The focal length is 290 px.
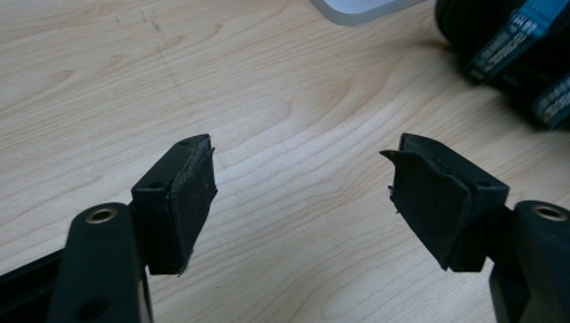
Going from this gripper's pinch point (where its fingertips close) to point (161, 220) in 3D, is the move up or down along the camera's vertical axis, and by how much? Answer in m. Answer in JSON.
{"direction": "down", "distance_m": 0.019}

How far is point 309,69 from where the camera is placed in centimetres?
22.8

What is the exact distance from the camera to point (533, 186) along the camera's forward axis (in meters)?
0.193

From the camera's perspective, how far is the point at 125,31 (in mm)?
235

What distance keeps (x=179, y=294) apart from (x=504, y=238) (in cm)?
14.3

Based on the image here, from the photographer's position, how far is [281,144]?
19.5 cm

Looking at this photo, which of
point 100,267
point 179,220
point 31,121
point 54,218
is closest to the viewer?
point 100,267

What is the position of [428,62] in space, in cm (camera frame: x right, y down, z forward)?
(11.8, -8.2, 24.0)

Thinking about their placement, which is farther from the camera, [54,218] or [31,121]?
[31,121]

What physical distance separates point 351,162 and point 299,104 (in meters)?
0.057

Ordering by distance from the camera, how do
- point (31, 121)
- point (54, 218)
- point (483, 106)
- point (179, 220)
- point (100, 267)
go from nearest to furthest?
1. point (100, 267)
2. point (179, 220)
3. point (54, 218)
4. point (31, 121)
5. point (483, 106)

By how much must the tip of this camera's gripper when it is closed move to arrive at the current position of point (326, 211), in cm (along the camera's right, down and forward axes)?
(2.0, 3.5, 6.8)

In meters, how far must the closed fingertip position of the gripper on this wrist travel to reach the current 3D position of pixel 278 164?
0.081

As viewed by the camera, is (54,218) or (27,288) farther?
(54,218)

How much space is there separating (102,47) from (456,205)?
0.259 meters

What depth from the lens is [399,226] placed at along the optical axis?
17.4 cm

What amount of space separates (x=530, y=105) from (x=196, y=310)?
0.263 meters

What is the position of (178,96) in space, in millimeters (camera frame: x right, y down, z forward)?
(-77, -47, 208)

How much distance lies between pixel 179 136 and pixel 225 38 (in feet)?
0.319

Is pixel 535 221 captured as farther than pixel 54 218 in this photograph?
No

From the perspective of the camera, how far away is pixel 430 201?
3.45 inches

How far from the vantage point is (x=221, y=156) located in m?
0.188

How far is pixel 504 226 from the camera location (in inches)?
2.81

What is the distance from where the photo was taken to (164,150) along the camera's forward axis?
0.616ft

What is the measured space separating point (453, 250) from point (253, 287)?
0.350 feet

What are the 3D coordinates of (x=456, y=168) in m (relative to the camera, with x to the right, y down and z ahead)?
(0.048, 0.002, 0.081)

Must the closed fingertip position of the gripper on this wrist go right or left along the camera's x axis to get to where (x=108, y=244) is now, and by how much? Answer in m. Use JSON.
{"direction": "left", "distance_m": 0.042}
